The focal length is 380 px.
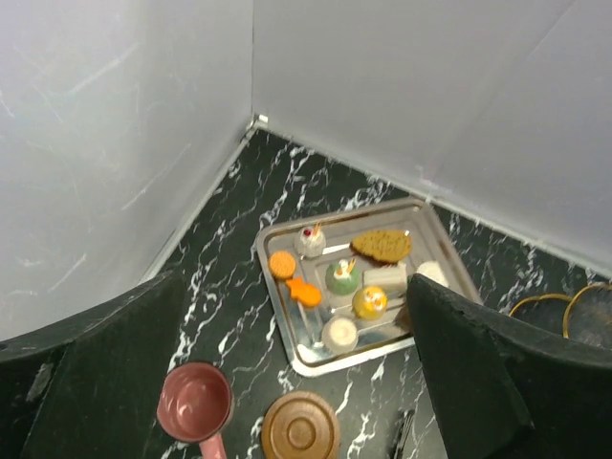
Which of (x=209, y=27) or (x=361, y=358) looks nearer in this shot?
(x=209, y=27)

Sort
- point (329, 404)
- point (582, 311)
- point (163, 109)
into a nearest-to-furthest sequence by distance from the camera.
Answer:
1. point (163, 109)
2. point (329, 404)
3. point (582, 311)

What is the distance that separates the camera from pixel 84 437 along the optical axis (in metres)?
0.080

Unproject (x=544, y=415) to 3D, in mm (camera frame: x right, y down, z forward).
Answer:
(45, 33, 67)

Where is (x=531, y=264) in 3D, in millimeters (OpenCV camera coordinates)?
(441, 61, 706)

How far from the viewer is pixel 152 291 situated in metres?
0.117

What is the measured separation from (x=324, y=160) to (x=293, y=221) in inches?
6.41

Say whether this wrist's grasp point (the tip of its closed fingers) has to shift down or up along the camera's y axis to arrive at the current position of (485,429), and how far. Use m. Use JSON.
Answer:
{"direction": "down", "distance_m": 0.028}

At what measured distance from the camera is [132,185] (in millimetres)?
492

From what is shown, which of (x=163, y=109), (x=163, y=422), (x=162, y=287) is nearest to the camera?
(x=162, y=287)

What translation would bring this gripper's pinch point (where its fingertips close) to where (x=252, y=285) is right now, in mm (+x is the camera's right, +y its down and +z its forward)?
(-74, 68, 465)

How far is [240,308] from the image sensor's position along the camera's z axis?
594 mm

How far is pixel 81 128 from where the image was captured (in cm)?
36.8

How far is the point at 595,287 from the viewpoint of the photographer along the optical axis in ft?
2.292

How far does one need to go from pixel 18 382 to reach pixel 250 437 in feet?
1.708

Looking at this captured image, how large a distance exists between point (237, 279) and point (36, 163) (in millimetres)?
341

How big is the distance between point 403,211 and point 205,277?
0.387 metres

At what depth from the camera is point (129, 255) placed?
0.565 meters

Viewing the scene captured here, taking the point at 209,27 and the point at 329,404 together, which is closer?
the point at 209,27

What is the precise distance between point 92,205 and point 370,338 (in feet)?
1.443

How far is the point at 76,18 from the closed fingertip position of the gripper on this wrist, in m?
0.317

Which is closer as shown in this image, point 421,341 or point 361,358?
point 421,341

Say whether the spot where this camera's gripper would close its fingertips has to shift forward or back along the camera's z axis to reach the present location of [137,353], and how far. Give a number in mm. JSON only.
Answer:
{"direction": "back", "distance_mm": 45}

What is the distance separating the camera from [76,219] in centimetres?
41.7

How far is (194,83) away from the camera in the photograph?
0.533 meters

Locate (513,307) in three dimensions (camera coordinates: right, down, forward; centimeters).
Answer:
(38.1, 13.4, 65.9)

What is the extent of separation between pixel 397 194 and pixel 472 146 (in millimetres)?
160
